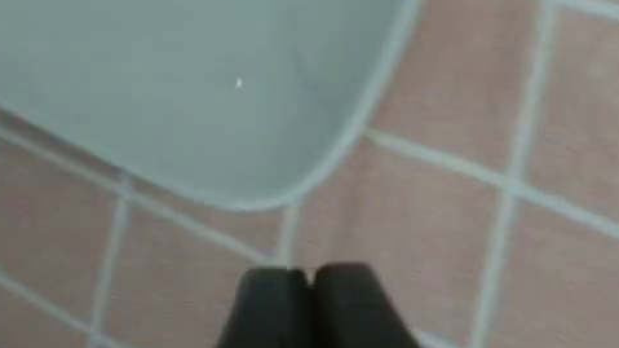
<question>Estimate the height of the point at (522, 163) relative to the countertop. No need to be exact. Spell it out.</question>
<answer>Zero centimetres</answer>
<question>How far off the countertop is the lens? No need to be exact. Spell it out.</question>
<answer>Twenty-three centimetres</answer>
